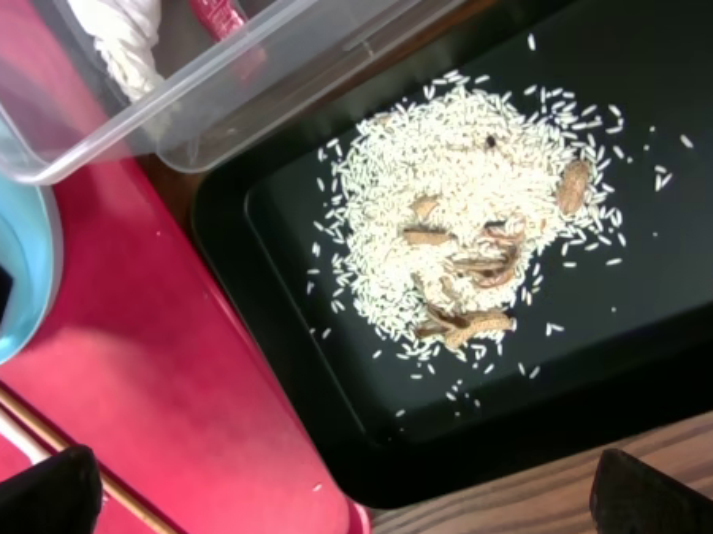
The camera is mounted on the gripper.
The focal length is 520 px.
- the black tray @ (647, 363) distance (gripper tips) (cm): 21.2
